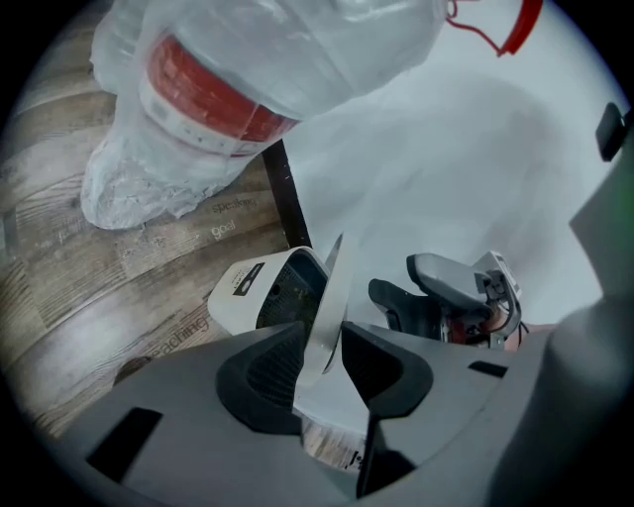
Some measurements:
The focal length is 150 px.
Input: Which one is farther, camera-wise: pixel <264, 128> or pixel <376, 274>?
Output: Pixel <376, 274>.
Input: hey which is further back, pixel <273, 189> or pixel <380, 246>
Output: Pixel <273, 189>.
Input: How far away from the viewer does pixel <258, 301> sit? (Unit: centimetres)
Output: Around 15.7 centimeters.
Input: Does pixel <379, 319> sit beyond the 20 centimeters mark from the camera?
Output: Yes.
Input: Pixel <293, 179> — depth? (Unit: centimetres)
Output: Around 36.4 centimeters.
